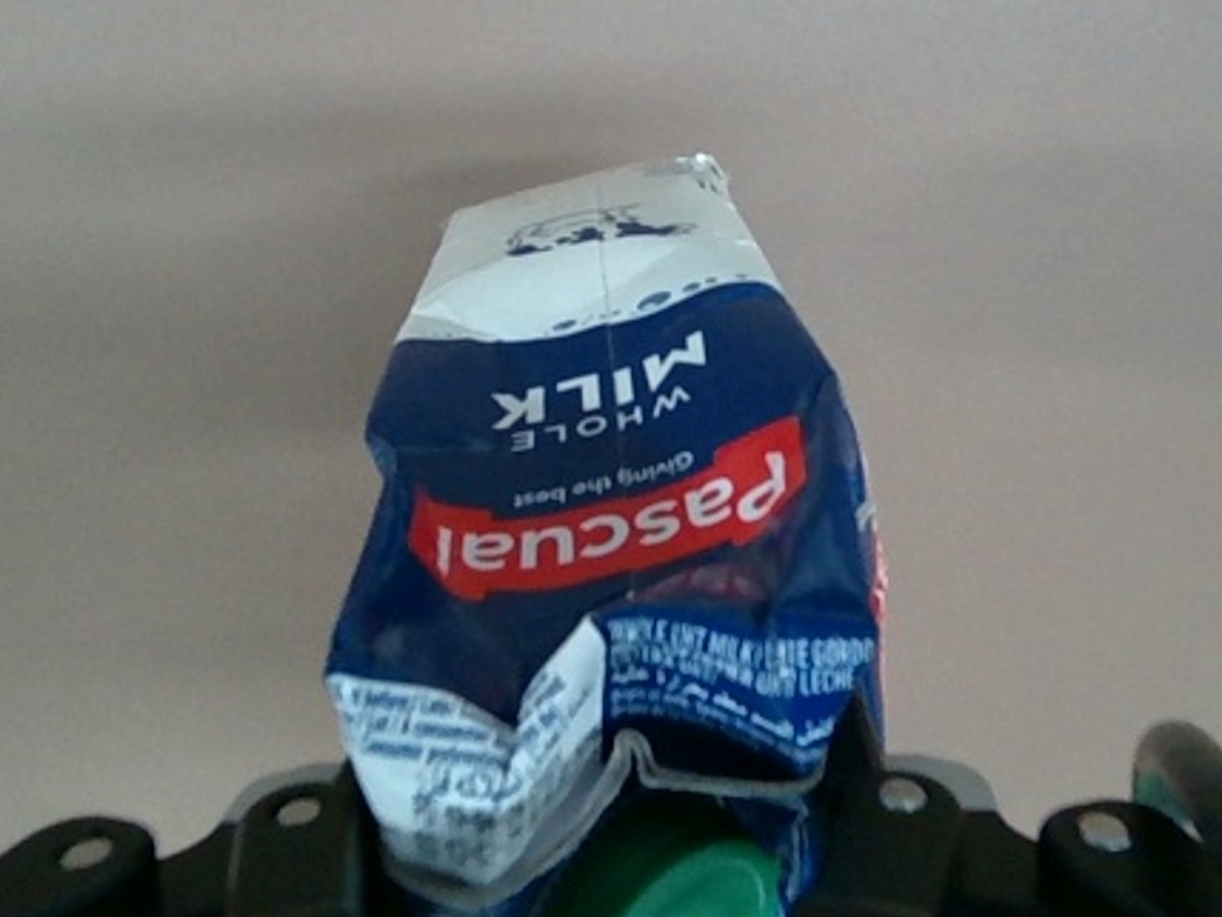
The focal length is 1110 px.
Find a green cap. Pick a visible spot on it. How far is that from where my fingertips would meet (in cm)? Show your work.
Where the fingertips would meet: at (627, 698), depth ≈ 16.4 cm
Green cap: at (666, 892), depth ≈ 11.8 cm
Ahead = object depth - fingertip depth = 11.8 - 16.4 = -4.6 cm
Right of the fingertips ≈ 0.7 cm
Down from the fingertips ≈ 0.4 cm
Distance = sqrt(ahead^2 + right^2 + down^2) = sqrt((-4.6)^2 + 0.7^2 + 0.4^2) = 4.7 cm
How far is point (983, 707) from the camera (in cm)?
55.1
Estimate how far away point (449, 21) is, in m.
0.456
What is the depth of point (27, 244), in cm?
47.9
